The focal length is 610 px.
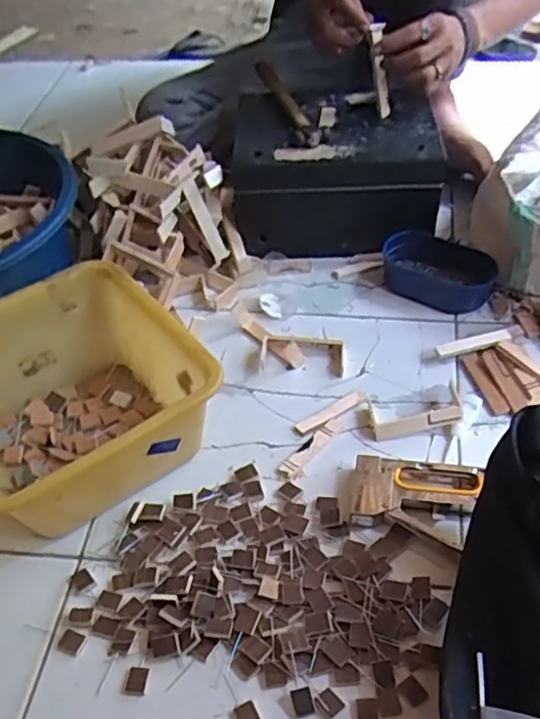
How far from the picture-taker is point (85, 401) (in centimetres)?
77.0

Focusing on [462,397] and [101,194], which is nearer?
[462,397]

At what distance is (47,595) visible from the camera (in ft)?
1.94

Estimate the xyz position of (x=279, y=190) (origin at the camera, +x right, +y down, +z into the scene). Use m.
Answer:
(0.017, -0.205, 0.908)

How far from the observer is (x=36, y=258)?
2.753ft

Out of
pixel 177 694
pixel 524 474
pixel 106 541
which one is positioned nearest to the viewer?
pixel 524 474

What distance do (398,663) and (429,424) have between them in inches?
11.39

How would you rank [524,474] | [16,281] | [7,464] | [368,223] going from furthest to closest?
[368,223] > [16,281] > [7,464] > [524,474]

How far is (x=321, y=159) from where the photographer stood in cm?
88.8

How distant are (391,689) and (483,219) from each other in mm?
650

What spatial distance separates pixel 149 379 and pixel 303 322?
0.729 feet

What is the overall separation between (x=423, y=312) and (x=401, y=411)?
0.585ft

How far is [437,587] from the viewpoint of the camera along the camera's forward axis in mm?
565

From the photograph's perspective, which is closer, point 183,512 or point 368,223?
point 183,512

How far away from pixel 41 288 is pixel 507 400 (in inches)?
21.85

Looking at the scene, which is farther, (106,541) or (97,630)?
(106,541)

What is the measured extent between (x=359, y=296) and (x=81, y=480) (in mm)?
471

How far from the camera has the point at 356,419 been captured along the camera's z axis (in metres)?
0.73

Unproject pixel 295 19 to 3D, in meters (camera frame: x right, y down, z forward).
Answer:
(0.045, -0.484, 1.107)

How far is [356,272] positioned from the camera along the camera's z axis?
0.93 m

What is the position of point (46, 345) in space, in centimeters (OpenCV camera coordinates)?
(-26.2, -0.4, 77.7)

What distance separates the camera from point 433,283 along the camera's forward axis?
853mm

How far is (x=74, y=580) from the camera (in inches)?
23.55
